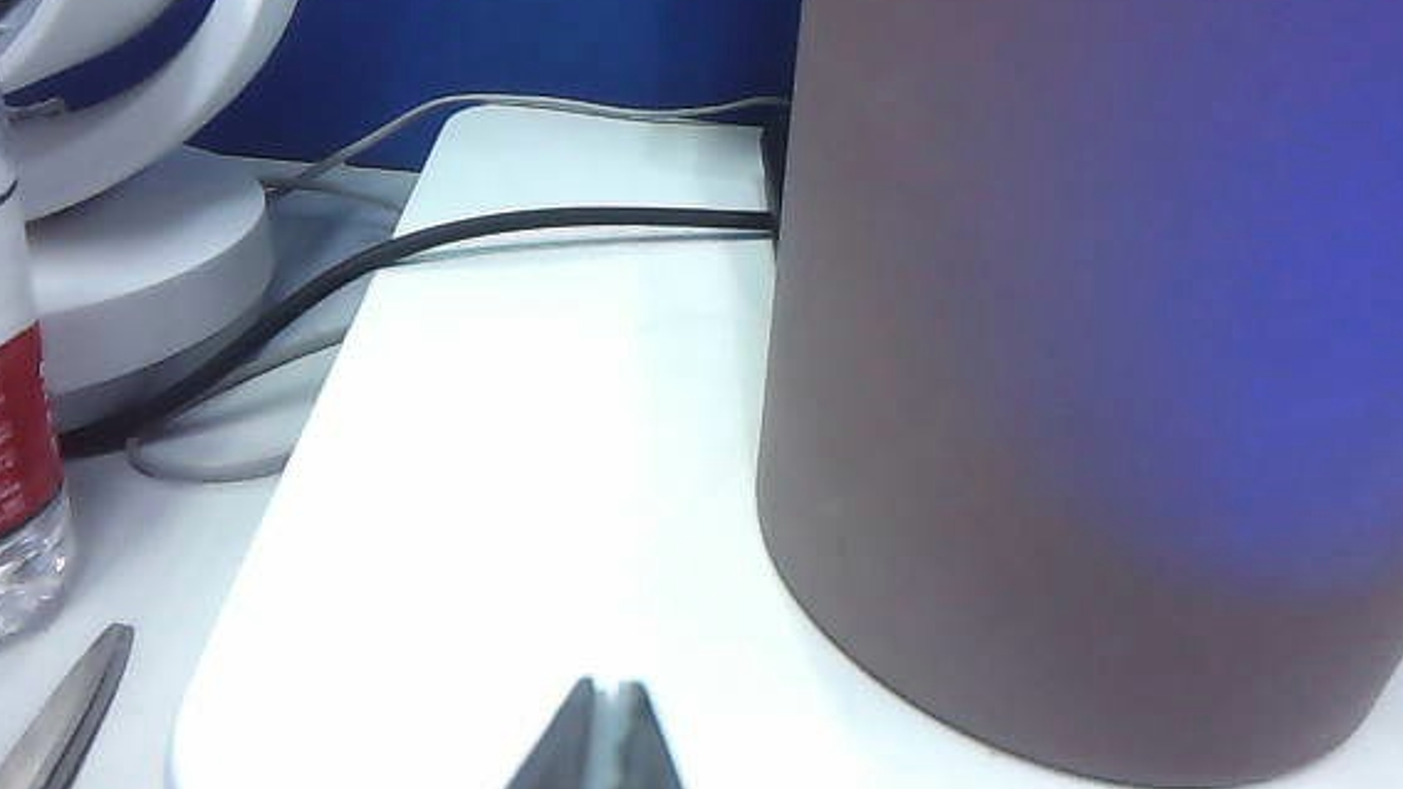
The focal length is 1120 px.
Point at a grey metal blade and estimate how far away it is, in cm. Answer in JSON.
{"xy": [43, 735], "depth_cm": 28.5}
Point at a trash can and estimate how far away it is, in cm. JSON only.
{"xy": [1144, 218], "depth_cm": 18.9}
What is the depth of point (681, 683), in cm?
25.6
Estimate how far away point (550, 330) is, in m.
0.390
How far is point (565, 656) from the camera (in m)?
0.260
